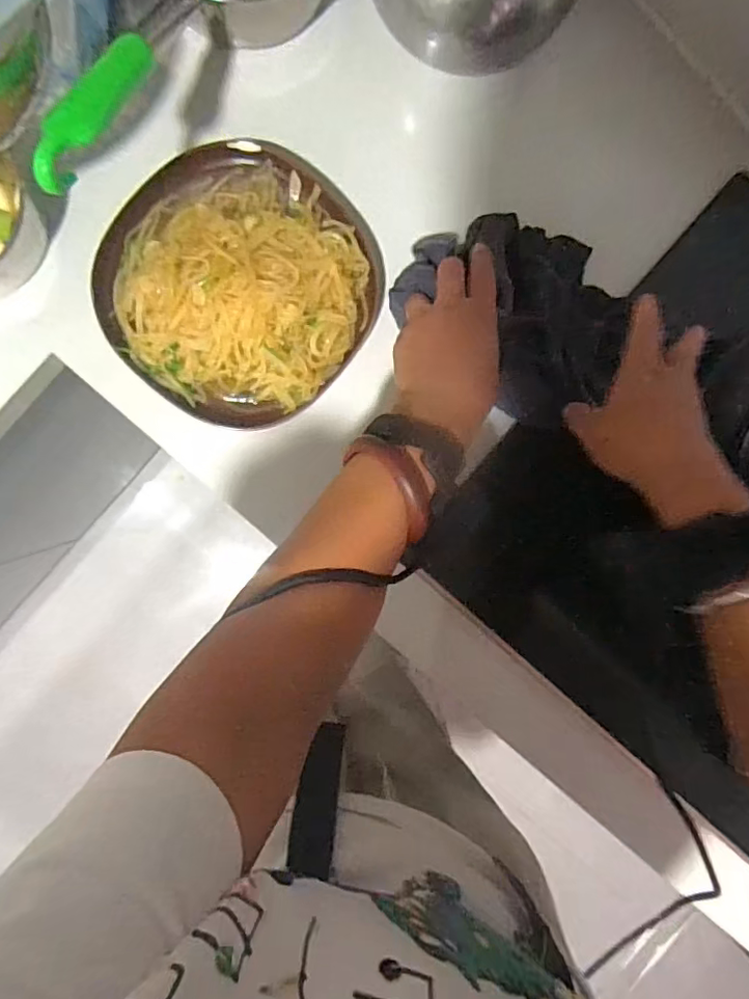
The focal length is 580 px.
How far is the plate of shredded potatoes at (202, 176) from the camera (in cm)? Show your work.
Opposite edges: (135, 190), (342, 371)
Real size ~ 21.5 cm
Apparent size = sqrt((342 - 135)**2 + (371 - 190)**2) = 275 px
Distance = focal length * real size / apparent size = 580 * 21.5 / 275 = 45.3 cm
